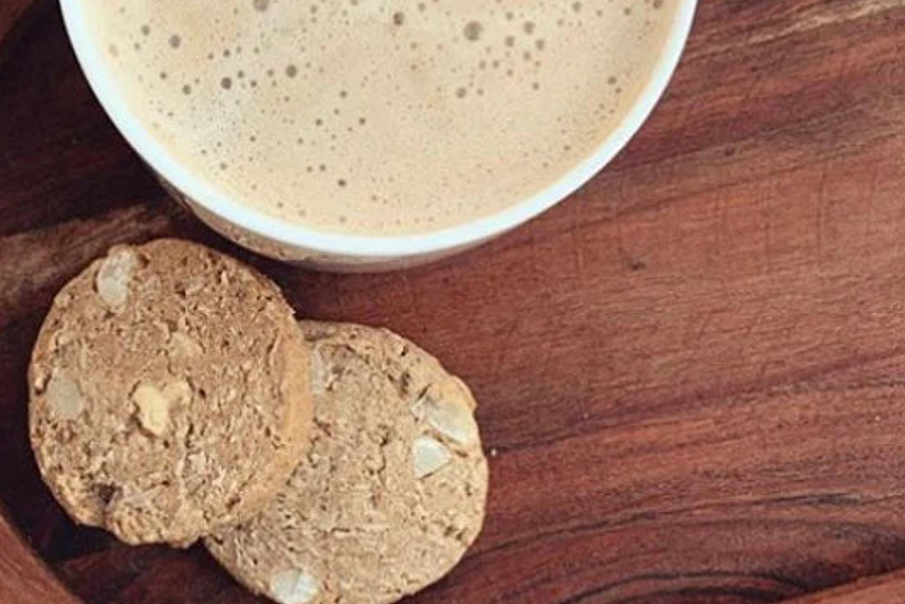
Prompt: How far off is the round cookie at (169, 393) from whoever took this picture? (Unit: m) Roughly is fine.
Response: Maybe 0.42 metres.

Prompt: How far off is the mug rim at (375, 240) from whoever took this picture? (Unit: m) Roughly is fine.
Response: Maybe 0.38 metres.

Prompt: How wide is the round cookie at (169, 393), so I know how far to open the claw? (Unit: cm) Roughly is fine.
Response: Around 5 centimetres, I'd say.

